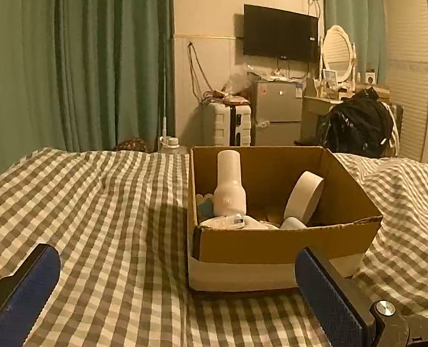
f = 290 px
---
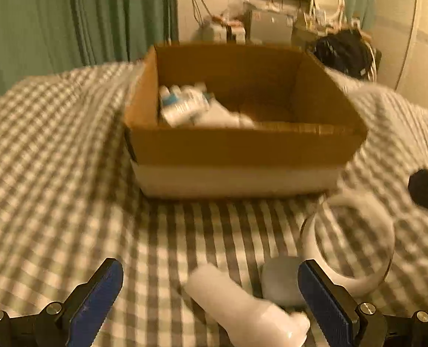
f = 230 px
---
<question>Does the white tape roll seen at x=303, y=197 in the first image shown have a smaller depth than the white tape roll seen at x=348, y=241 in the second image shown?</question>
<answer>No</answer>
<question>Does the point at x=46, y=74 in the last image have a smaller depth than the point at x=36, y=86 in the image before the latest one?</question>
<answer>Yes</answer>
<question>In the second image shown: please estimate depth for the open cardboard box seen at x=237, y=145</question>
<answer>16.8 cm</answer>
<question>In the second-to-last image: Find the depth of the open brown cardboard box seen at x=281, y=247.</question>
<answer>26.9 cm</answer>
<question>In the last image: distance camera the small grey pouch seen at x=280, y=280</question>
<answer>17.4 cm</answer>
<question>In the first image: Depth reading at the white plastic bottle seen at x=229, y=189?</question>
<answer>36.4 cm</answer>
